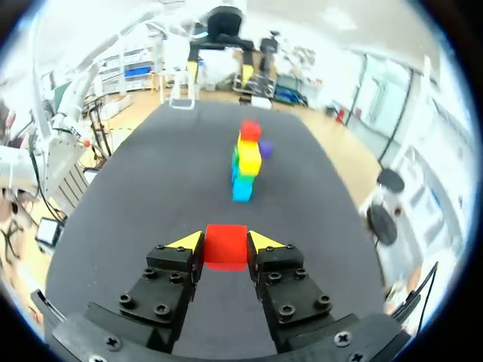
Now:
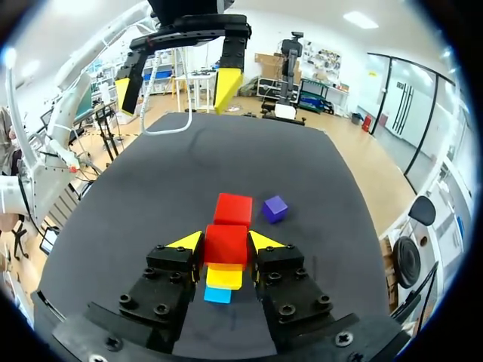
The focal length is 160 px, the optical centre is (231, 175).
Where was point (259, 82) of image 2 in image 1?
[237, 77]
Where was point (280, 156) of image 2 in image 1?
[263, 127]
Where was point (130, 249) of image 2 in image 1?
[170, 179]
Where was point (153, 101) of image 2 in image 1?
[133, 97]
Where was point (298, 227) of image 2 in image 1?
[281, 163]
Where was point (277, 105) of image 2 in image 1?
[253, 99]
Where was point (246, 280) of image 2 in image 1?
[256, 187]
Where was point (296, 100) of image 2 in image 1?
[271, 94]
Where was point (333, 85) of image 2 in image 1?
[308, 80]
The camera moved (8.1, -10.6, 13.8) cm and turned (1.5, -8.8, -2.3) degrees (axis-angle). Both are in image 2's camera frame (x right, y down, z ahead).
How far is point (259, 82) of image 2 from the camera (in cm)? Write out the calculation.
Same point in image 1: (237, 77)
Lens distortion: too large to triangulate
Depth by eye ≈ 316.6 cm
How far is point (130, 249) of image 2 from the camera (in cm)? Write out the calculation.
Same point in image 1: (170, 179)
Lens distortion: too large to triangulate
Depth by eye ≈ 19.8 cm
